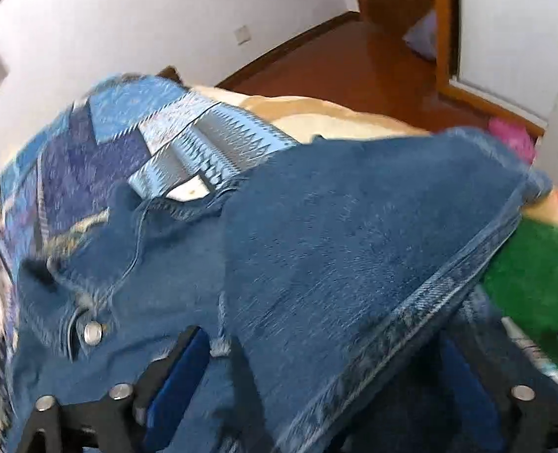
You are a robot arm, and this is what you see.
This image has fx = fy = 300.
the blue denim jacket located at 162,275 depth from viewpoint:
0.214 metres
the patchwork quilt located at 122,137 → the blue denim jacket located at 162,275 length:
0.360 metres
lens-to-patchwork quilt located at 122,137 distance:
0.459 metres
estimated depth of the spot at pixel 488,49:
0.693 metres
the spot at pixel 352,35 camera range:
1.528 metres
